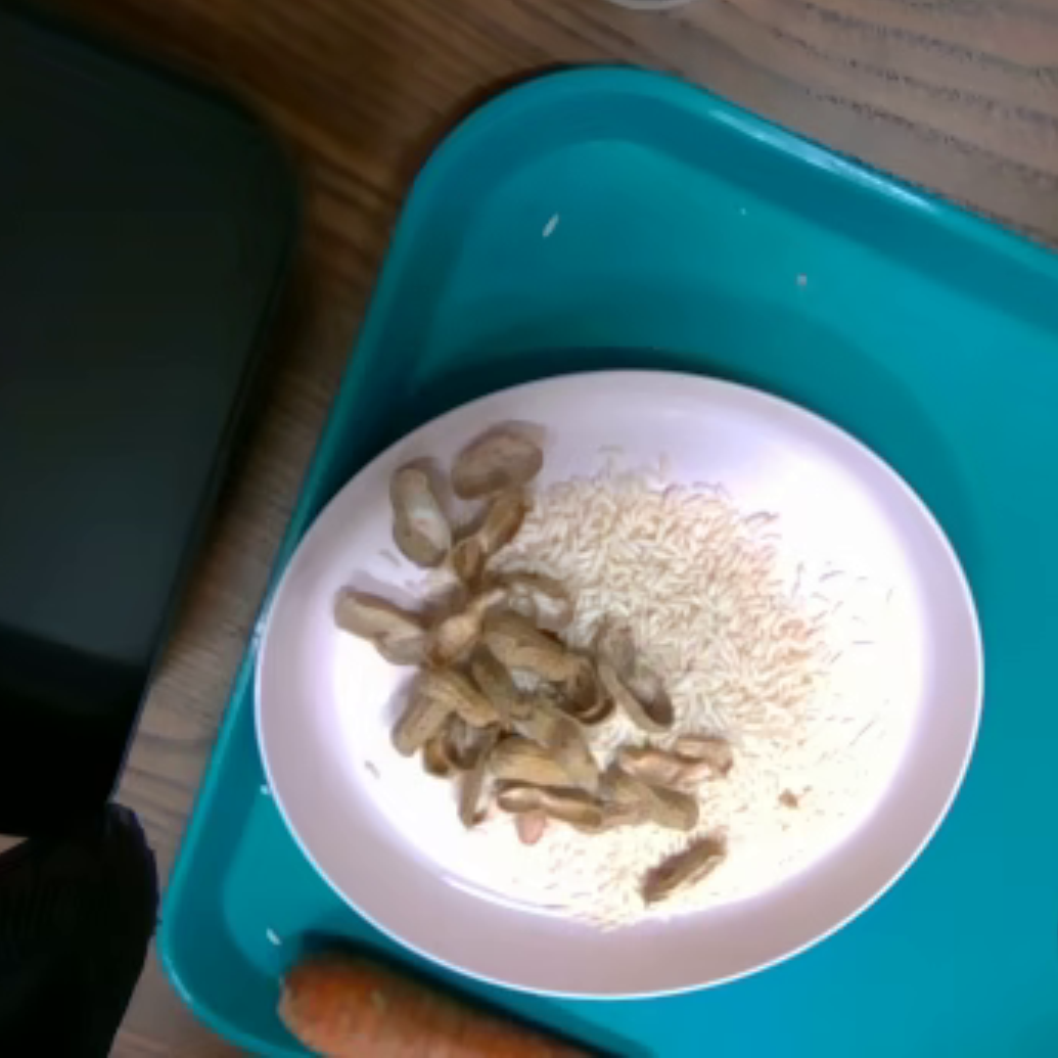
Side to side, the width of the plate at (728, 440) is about eighteen centimetres.
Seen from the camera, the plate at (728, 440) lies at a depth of twenty-five centimetres.
